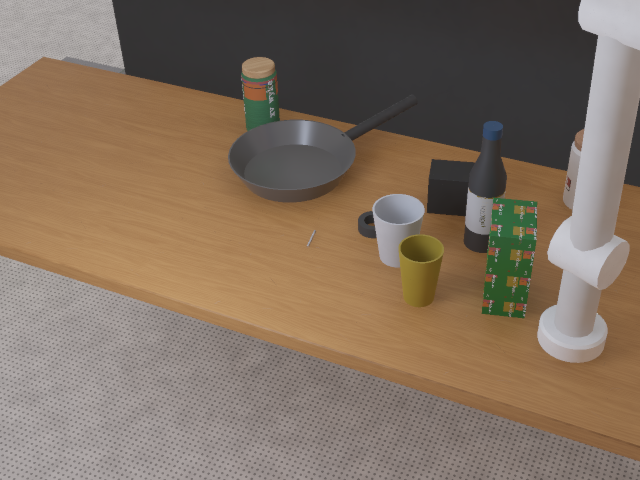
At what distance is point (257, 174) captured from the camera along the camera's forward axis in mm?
1717

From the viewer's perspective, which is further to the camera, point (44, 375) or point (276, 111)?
point (44, 375)

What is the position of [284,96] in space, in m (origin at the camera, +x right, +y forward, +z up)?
(-0.089, 2.274, 0.361)

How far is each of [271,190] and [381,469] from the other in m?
1.00

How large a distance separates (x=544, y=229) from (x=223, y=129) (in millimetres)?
687

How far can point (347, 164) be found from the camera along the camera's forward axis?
1.70 metres

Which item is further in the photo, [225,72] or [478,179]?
[225,72]

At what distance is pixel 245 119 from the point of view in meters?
1.83

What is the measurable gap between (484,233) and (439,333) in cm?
21.4

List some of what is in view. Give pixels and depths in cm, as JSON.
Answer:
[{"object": "pan", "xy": [300, 155], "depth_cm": 176.3}, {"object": "bottle", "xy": [484, 188], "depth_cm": 144.1}]

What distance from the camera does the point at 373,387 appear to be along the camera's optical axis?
2530 mm

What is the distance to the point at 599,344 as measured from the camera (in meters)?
1.31

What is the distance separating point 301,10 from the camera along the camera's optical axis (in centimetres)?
210.3

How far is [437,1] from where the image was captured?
6.366 ft

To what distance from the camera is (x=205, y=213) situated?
1.63 m

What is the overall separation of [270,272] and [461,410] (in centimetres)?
114.0

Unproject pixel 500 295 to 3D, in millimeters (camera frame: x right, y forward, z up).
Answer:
(275, 1376, -85)

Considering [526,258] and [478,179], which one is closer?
[526,258]
